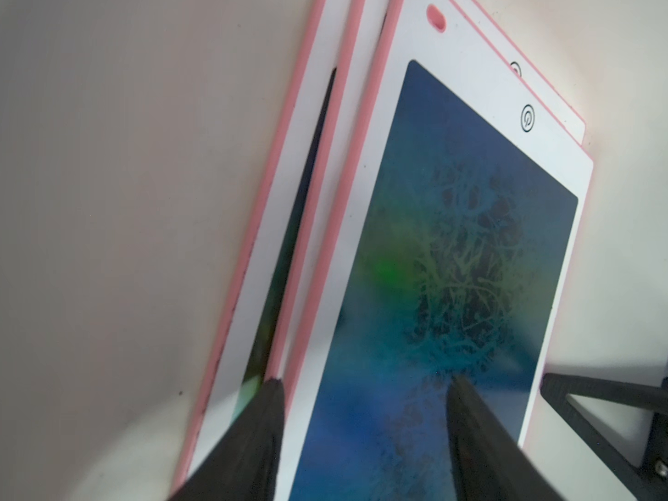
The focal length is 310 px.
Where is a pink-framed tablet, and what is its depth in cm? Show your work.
Position in the image: (236, 368)
Opposite edges: (248, 223), (295, 237)
Span in the image = sqrt((295 - 248)**2 + (237 - 223)**2) = 49 px
Actual span ~ 1.5 cm
Distance from the camera = focal length * actual span / span in the image = 310 * 1.5 / 49 = 9.5 cm
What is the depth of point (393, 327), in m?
0.118
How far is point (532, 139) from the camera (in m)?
0.152
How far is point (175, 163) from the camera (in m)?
0.084
